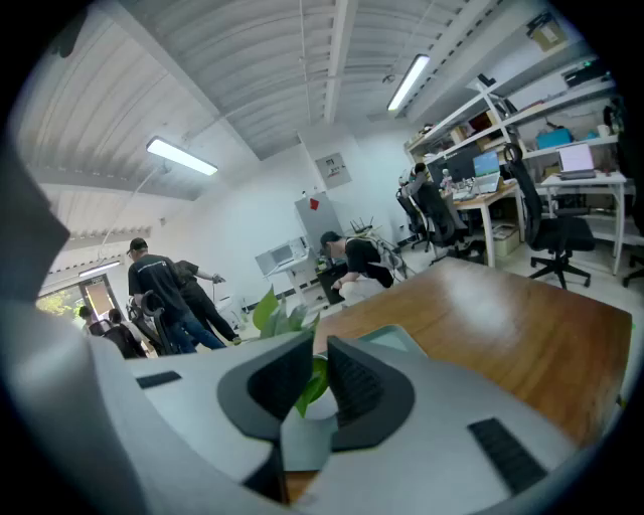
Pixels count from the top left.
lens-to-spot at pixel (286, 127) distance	2.26 m.
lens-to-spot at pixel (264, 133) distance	2.18 m.
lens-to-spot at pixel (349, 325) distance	0.41 m.
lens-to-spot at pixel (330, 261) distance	2.06 m.
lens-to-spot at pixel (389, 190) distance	2.74 m.
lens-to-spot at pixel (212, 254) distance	2.88 m.
